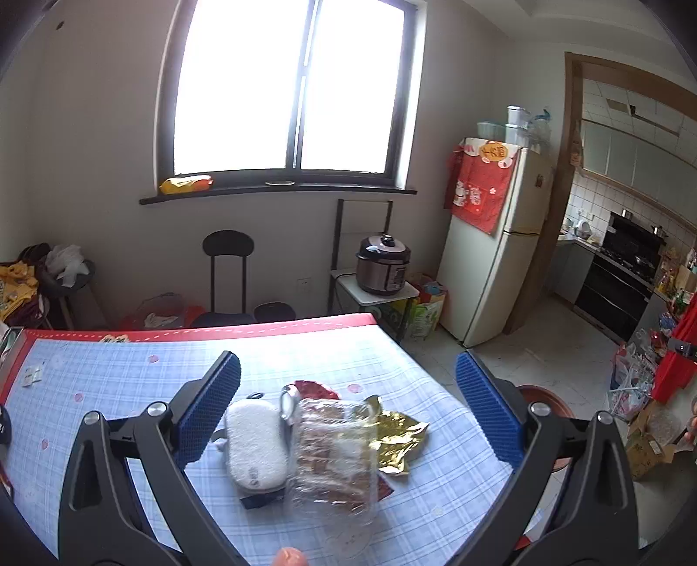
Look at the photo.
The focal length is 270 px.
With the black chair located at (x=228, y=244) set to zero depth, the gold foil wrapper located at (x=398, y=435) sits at -68.5 centimetres.
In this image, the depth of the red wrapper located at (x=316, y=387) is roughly 42.8 centimetres.
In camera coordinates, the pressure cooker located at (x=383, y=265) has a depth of 130.1 centimetres.
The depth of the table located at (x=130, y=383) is 38.5 centimetres.
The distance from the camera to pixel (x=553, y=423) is 5.5 centimetres.
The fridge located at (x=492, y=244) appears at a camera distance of 141.9 centimetres.
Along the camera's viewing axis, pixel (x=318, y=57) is 109.3 centimetres out.
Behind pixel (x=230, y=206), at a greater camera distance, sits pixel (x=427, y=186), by 49.2 centimetres.
